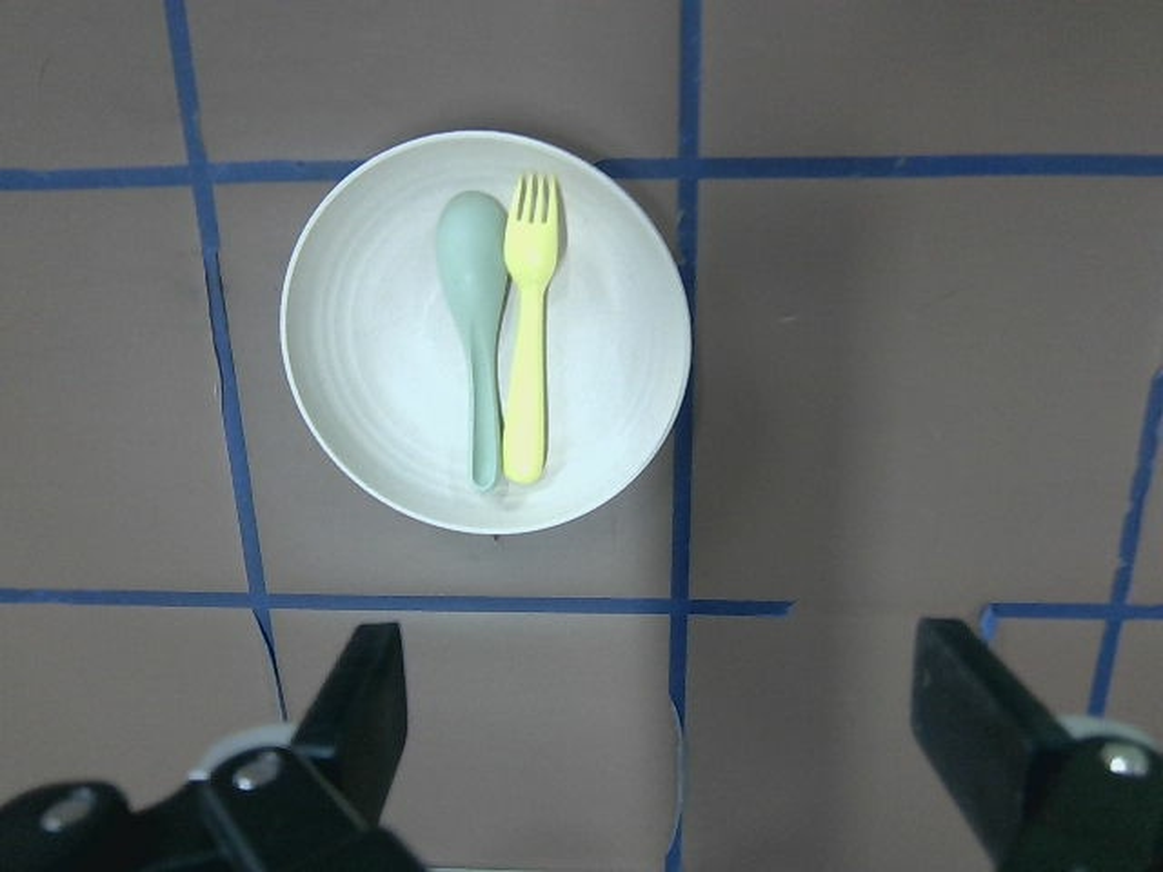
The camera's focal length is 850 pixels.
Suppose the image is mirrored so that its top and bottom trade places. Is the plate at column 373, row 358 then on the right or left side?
left
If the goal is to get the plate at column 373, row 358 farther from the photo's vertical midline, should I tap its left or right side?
right
